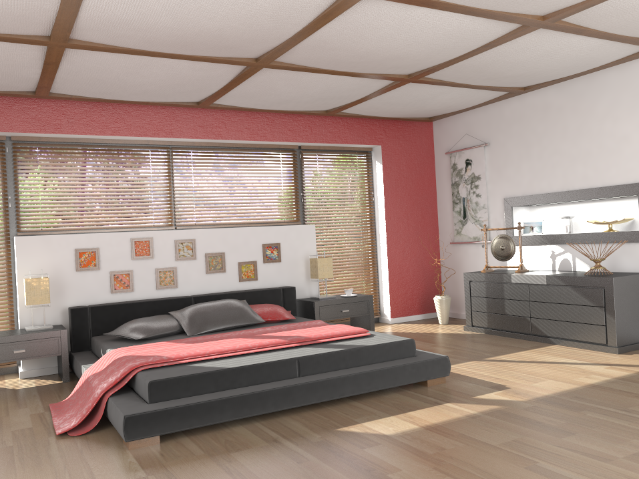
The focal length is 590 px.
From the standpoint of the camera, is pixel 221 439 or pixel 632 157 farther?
pixel 632 157

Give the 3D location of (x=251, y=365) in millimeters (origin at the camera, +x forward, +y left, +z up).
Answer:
(3540, 408, -755)

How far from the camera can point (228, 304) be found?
16.9 ft

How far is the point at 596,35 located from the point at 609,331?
229cm

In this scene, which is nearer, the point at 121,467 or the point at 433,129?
the point at 121,467

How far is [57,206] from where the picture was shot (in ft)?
17.7

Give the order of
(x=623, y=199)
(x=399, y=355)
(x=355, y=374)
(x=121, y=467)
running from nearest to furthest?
(x=121, y=467) < (x=355, y=374) < (x=399, y=355) < (x=623, y=199)

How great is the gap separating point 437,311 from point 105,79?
423 cm

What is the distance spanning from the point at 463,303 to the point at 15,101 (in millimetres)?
5138

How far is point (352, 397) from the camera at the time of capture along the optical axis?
152 inches

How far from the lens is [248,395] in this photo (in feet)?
11.0

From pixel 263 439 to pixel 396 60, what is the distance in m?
2.83

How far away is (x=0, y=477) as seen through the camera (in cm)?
277

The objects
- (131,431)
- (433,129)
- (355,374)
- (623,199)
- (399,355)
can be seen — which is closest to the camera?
(131,431)

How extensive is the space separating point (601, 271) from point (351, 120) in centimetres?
307

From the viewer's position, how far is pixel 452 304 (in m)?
7.21

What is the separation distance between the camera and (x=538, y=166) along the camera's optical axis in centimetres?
600

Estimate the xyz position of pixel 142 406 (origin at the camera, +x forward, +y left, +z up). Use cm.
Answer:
(319, 95, -90)

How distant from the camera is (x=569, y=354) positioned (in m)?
4.80

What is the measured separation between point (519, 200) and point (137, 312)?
3980mm

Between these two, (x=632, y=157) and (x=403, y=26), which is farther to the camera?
(x=632, y=157)

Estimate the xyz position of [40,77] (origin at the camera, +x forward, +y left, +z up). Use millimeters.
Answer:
(4427, 2097, 1214)

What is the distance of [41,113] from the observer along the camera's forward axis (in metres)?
5.20
